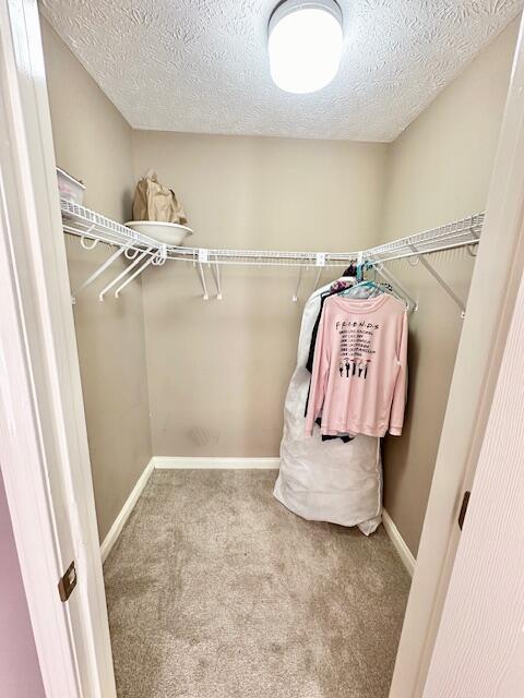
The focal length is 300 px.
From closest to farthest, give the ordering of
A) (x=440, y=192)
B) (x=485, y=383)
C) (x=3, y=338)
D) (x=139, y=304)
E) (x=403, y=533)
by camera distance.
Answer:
(x=3, y=338) → (x=485, y=383) → (x=440, y=192) → (x=403, y=533) → (x=139, y=304)

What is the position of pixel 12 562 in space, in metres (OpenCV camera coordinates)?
(-0.48, 0.41, 0.57)

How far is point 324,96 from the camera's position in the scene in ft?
4.97

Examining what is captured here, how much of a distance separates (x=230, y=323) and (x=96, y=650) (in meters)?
1.76

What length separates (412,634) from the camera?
2.51 feet

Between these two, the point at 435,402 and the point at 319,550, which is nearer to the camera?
the point at 435,402

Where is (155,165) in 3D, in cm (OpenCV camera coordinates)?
(-69, -120, 195)

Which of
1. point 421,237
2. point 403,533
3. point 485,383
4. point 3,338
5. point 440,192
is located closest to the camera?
point 3,338

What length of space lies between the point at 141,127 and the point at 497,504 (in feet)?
7.96

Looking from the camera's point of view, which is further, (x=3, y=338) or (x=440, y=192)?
(x=440, y=192)

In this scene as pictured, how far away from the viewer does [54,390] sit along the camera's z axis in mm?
518

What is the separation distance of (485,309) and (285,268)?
1678 mm

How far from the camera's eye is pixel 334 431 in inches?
66.3

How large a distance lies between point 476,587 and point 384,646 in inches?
45.9

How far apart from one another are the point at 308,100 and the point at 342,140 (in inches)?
19.1

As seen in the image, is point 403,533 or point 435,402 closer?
point 435,402

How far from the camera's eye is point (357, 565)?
1.65 meters

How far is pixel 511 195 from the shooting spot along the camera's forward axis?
0.49 metres

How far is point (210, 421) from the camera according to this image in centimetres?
236

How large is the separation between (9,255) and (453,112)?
1828 mm

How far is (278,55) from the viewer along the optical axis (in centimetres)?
112

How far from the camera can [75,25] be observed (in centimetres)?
114

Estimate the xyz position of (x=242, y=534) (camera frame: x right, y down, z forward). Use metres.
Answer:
(-0.12, 1.14, 1.83)
